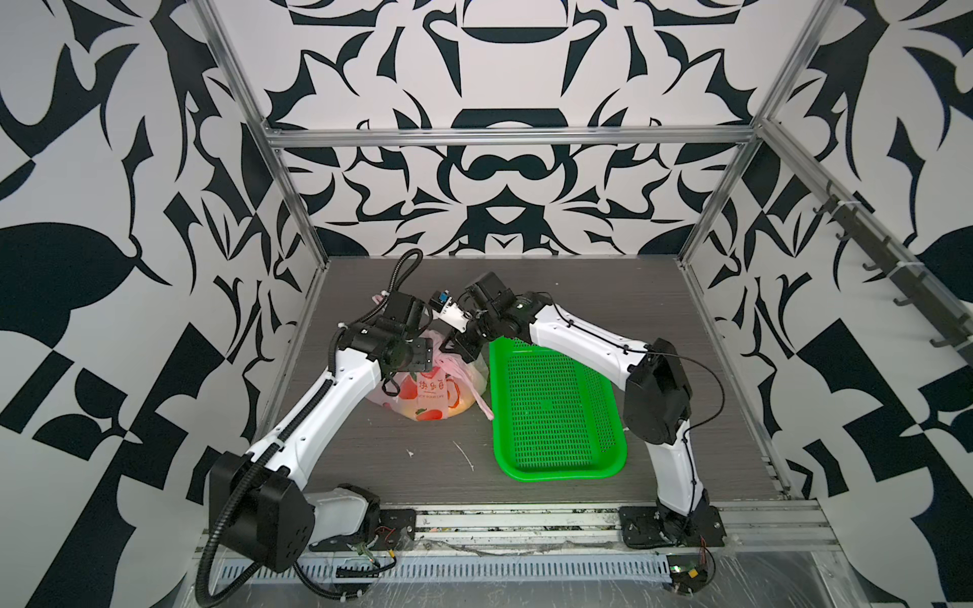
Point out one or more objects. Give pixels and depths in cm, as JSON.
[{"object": "white slotted cable duct", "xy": [606, 567], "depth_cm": 71.8}, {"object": "grey hook rail", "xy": [919, 287], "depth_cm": 56.0}, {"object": "aluminium frame", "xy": [784, 524], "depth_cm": 77.8}]
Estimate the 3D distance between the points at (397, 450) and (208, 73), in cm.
88.8
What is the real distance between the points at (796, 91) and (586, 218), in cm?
55.0
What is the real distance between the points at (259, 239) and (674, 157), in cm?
109.9
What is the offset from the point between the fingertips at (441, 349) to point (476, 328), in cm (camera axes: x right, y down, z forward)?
7.8, -5.4, -9.2
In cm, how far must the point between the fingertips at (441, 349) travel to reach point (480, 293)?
20.3
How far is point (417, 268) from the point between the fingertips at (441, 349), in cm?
21.1
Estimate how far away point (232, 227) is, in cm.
86.1
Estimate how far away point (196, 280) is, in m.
0.75
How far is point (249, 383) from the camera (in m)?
0.91
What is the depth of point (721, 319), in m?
1.11
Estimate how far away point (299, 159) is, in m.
1.03
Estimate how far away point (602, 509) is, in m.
0.79
